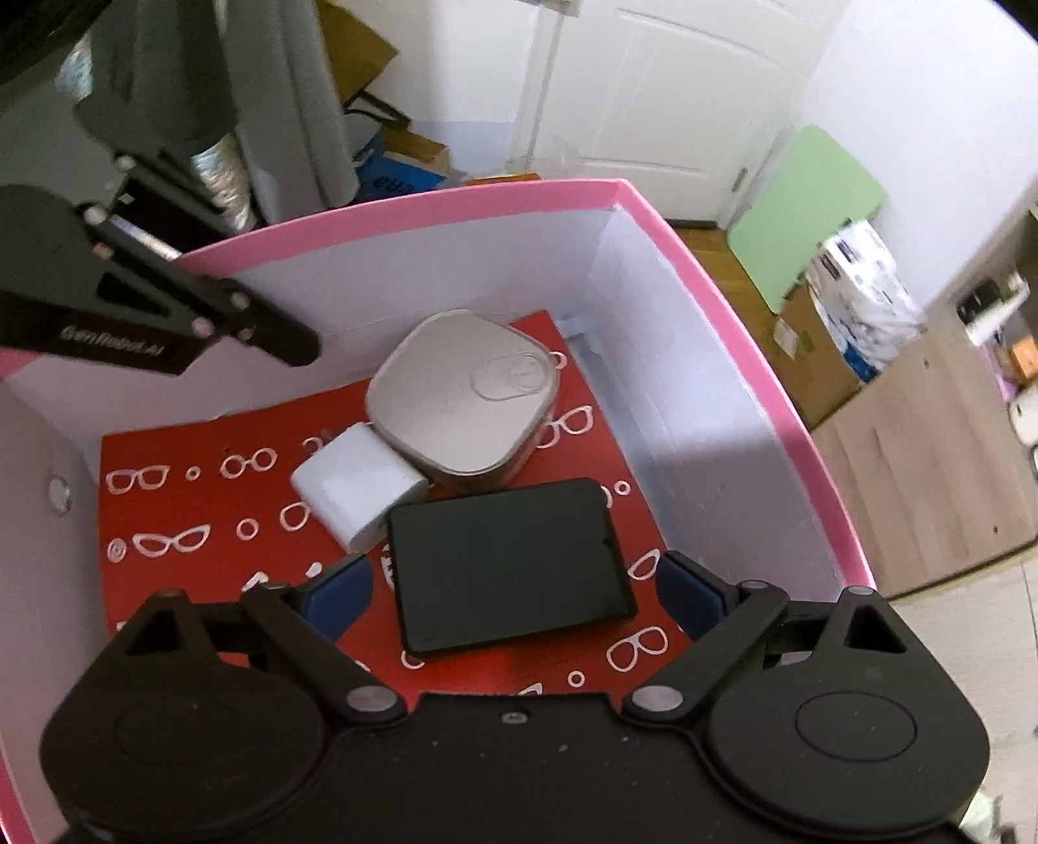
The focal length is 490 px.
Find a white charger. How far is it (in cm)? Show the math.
Position in the image: (355, 479)
Endpoints: (321, 522), (394, 451)
Apparent size = sqrt((394 - 321)^2 + (522 - 451)^2) = 102 px
Real size: about 4.1 cm
Distance from the camera = focal length * real size / apparent size = 490 * 4.1 / 102 = 19.7 cm
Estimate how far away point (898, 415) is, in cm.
77.7
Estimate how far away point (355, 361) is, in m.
0.211
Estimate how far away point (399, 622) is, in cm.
17.8
